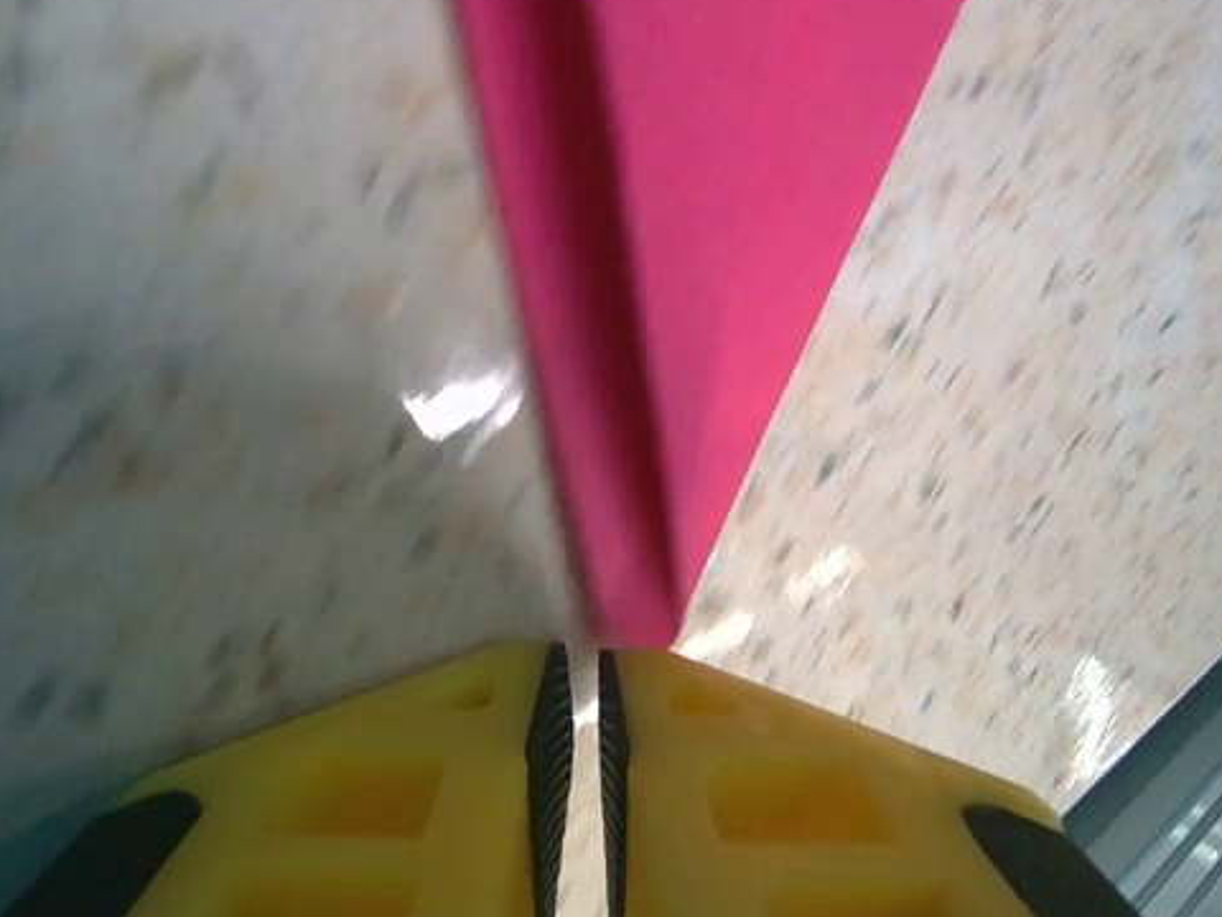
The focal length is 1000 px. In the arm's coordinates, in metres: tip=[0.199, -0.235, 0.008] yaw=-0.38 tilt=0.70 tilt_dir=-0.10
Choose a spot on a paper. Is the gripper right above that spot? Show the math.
Paper: pixel (744, 52)
Where the gripper would land: (561, 678)
Error right in the image ≈ 0.020 m
Error up in the image ≈ 0.058 m
Image right, in the arm's axes = (cos(yaw), sin(yaw)) = (cos(-0.38), sin(-0.38)) = (0.929, -0.371)
Image up, in the arm's axes = (-sin(yaw), cos(yaw)) = (0.371, 0.929)
Move = error right × image right + error up × image up = 0.020 × (0.929, -0.371) + 0.058 × (0.371, 0.929) = (0.040, 0.046) m
Goal = tip + move = (0.199, -0.235) + (0.040, 0.046) = (0.239, -0.189) m
Distance to move = √(0.040² + 0.046²) = 0.061 m
Lined up (within 0.02 m)? 0.061 ≥ 0.02, so no
